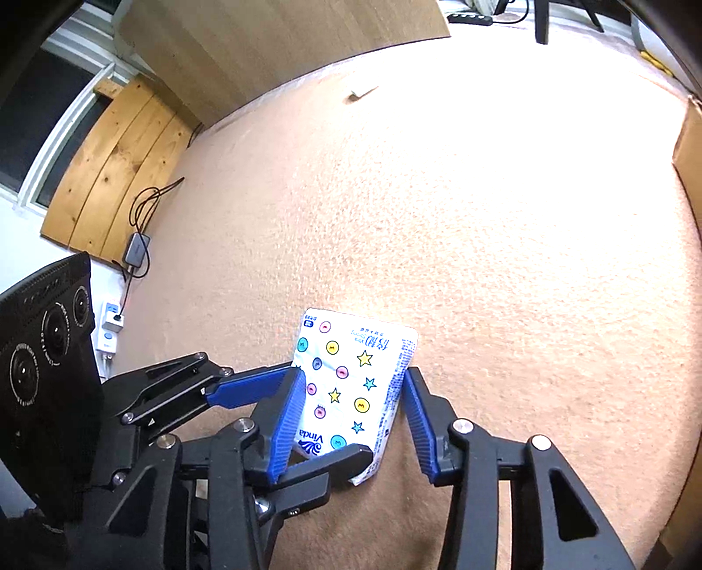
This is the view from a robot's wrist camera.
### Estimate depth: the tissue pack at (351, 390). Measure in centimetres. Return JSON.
{"result_cm": 11.0}

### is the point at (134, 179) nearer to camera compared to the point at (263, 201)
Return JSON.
{"result": false}

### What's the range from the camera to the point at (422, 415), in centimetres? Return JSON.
{"result_cm": 8.5}

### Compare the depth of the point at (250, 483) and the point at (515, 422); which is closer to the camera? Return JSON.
{"result": "point at (250, 483)"}

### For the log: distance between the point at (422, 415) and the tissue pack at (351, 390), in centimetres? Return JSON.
{"result_cm": 3.5}

